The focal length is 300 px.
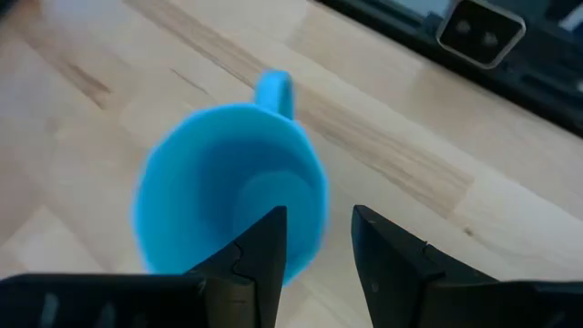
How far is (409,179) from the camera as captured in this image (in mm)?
206

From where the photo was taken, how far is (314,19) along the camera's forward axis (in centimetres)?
24.9

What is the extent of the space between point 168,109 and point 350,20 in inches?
6.81

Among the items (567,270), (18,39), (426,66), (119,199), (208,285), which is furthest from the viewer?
(18,39)

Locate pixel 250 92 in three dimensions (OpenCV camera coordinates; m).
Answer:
(-0.037, -0.062, 0.246)

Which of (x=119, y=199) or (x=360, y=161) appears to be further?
(x=119, y=199)

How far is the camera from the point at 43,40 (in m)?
0.31

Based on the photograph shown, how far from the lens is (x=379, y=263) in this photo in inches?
3.16

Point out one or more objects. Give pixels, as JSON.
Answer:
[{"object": "light sky-blue handled mug", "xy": [228, 205]}]

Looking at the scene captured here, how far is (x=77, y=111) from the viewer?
0.912 ft

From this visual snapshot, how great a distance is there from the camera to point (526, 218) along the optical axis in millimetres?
188

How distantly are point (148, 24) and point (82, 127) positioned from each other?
0.12 metres

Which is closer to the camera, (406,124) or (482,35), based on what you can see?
(482,35)

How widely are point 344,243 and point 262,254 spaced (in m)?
0.15

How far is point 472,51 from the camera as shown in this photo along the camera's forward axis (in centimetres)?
19.3

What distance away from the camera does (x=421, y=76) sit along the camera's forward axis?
0.22m

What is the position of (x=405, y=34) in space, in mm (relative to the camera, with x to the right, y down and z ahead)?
(85, -102, 224)

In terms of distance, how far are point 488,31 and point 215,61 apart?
8.07 inches
